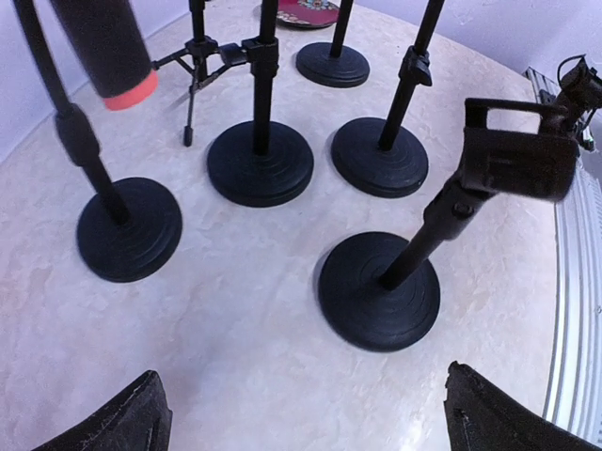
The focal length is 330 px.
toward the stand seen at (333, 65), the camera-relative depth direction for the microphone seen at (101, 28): farther
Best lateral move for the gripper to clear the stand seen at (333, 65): left.
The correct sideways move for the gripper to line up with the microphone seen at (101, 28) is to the left.
